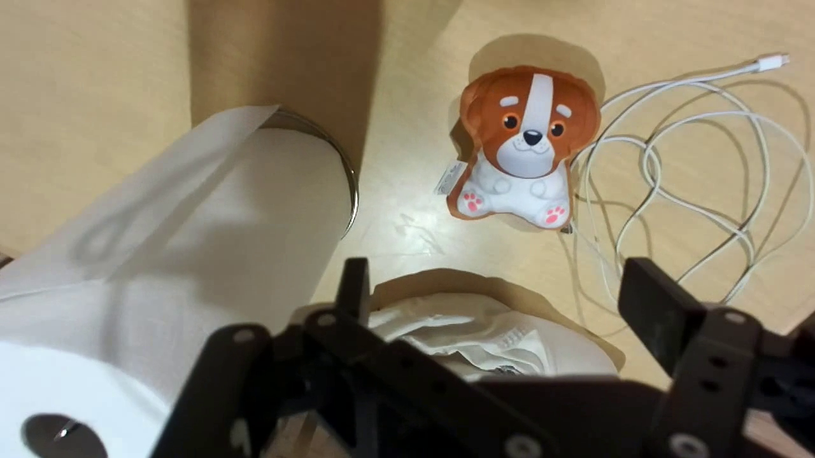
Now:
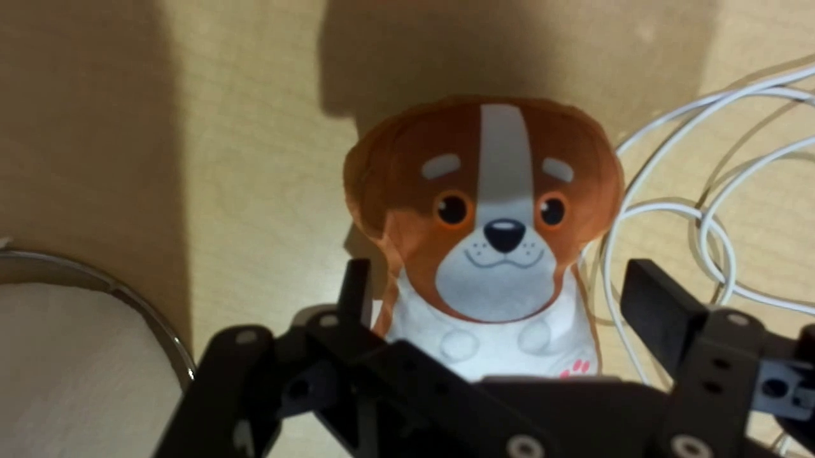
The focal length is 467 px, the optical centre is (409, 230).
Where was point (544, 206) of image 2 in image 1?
[553, 126]
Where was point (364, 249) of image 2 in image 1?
[461, 136]
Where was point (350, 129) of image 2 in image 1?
[466, 74]
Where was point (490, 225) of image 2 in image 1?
[526, 132]
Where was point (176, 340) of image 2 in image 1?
[352, 172]
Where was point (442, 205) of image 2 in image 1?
[506, 119]
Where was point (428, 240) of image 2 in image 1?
[496, 135]
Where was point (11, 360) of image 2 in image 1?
[301, 161]
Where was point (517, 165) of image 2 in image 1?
[544, 105]
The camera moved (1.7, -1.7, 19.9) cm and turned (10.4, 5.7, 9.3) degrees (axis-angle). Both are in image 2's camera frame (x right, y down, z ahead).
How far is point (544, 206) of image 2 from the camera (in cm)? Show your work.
Same point in image 1: (553, 126)
Lens distortion: small
With the camera's turn undone = (553, 126) rotated by (-10.4, -5.7, -9.3) degrees = (490, 197)
Parallax in x = 490 - 544 = -54 px
Pixels from centre = 490 - 409 = 81 px
Depth = (focal length × move right - pixels from centre × move ahead) / parallax = (467 × 1.7 - 81 × 19.9) / (-54) = (793.9 - 1611.9) / (-54) = -818 / (-54) = 15.1 cm
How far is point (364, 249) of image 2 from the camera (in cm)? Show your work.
Same point in image 1: (461, 136)
Lens distortion: small
With the camera's turn undone = (461, 136) rotated by (-10.4, -5.7, -9.3) degrees = (405, 219)
Parallax in x = 405 - 364 = 41 px
Pixels from centre = 405 - 409 = -4 px
Depth = (focal length × move right - pixels from centre × move ahead) / parallax = (467 × 1.7 - (-4) × 19.9) / 41 = (793.9 - (-79.6)) / 41 = 873.5 / 41 = 21.3 cm
